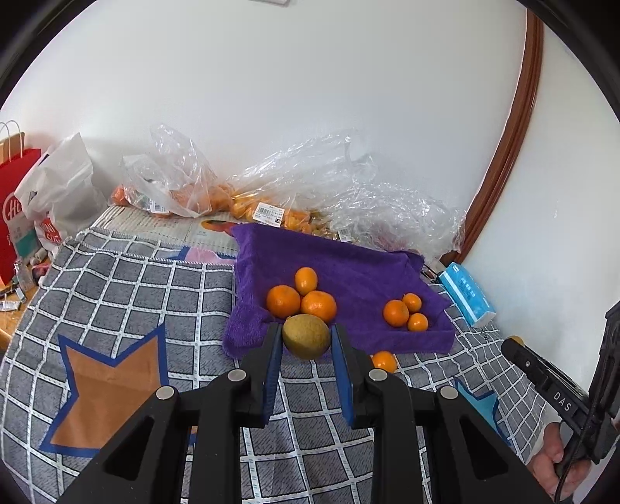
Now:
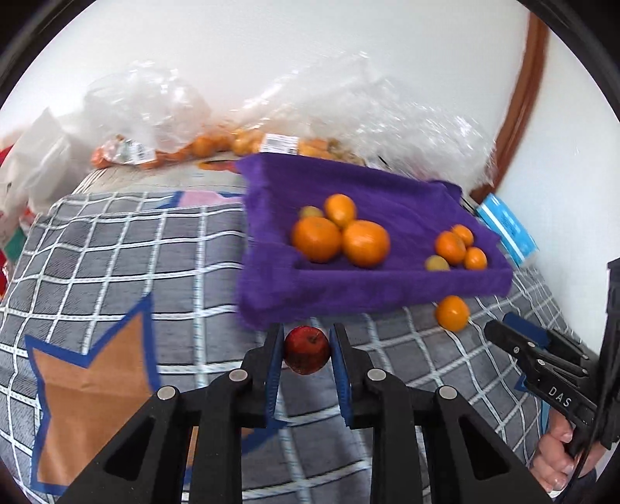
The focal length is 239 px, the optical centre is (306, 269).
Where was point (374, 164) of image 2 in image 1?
[345, 237]
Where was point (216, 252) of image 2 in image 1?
[211, 302]
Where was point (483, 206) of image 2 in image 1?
[445, 273]
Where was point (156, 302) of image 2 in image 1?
[168, 330]
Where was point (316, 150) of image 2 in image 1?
[298, 221]
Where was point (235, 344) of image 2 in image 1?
[220, 365]
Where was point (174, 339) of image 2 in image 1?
[180, 357]
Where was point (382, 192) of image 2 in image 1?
[348, 262]
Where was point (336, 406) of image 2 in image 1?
[281, 414]
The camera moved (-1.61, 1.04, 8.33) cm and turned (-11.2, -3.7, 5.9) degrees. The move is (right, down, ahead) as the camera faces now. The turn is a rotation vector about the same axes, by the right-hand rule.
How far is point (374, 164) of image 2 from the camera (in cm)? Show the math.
Same point in image 1: (345, 237)
Lens distortion: too large to triangulate
Depth ≈ 36.1 cm
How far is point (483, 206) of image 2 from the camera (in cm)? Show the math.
Same point in image 1: (445, 273)
Lens distortion: too large to triangulate
Depth ≈ 39.2 cm
